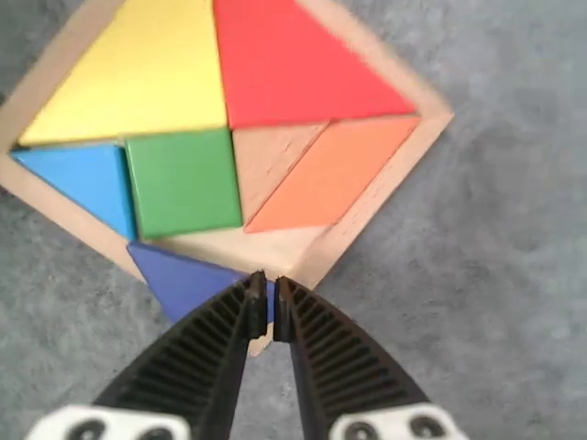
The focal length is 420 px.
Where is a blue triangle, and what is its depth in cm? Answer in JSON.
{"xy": [78, 174], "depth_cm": 14.3}
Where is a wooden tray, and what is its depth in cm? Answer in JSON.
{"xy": [438, 117], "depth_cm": 15.4}
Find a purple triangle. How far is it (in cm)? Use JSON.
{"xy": [183, 274], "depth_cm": 14.1}
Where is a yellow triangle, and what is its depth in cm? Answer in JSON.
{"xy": [146, 72], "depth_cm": 13.9}
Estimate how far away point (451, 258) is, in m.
0.17
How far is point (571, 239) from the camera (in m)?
0.18
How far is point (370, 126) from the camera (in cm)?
15.0
